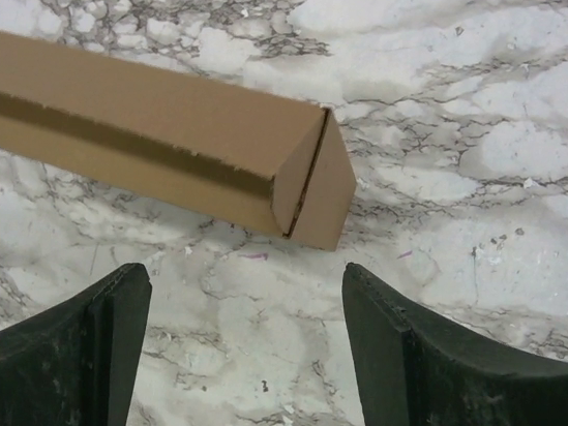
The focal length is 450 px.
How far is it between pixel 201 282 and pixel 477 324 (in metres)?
0.223

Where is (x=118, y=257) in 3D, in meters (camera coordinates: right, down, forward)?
(-0.154, 0.042, 0.409)

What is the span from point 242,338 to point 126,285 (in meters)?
0.267

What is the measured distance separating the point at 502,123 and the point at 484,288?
0.418ft

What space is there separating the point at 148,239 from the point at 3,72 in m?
0.220

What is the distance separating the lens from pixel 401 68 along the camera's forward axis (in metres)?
0.374

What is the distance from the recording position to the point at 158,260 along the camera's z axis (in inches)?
15.74

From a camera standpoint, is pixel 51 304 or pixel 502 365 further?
pixel 51 304

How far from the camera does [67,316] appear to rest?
9.3cm

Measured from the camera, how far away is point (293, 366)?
0.364 meters

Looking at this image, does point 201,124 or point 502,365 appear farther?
point 201,124

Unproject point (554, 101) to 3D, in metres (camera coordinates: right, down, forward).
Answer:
(0.203, -0.084, 0.347)

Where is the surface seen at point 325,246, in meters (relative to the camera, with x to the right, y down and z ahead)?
(0.029, 0.024, 0.320)

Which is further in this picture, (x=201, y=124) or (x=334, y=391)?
(x=334, y=391)

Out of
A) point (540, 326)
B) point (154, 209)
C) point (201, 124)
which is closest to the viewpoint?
point (201, 124)

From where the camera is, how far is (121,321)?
11.7cm

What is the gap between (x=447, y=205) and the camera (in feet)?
1.162

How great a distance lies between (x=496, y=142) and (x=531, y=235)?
2.94 inches

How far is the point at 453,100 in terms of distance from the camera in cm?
36.3

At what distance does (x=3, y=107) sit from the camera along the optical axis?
0.233m

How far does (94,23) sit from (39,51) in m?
0.255

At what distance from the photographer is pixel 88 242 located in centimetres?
41.7

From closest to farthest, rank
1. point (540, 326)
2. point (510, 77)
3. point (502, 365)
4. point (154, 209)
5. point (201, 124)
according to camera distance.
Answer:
point (502, 365) < point (201, 124) < point (540, 326) < point (510, 77) < point (154, 209)
